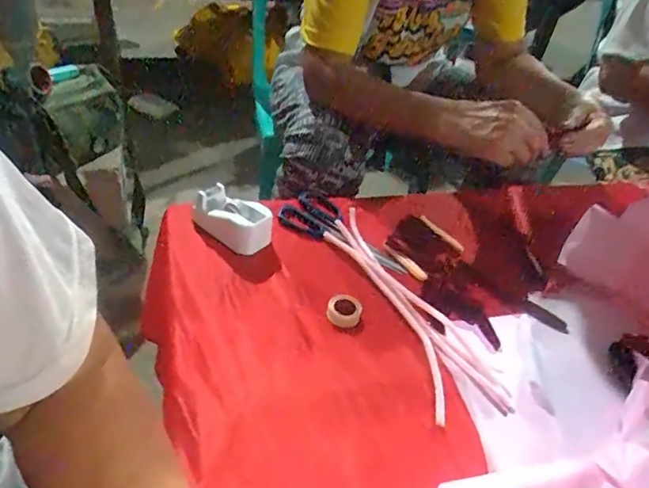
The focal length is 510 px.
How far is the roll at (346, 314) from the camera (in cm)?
55.8
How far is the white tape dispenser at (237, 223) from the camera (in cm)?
62.6
